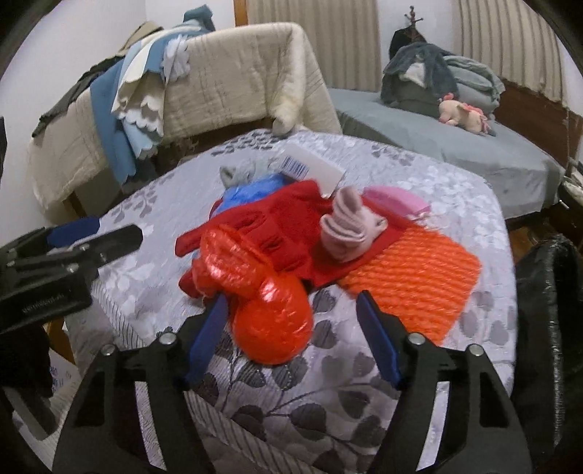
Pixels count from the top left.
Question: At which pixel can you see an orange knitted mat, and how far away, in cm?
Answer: (412, 277), 14.5 centimeters

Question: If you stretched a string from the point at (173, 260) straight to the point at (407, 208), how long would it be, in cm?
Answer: 23.1

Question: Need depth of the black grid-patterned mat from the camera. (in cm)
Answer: Not in the image

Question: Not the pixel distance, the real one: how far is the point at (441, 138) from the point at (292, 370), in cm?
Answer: 80.8

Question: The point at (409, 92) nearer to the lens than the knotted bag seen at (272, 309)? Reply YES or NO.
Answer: NO

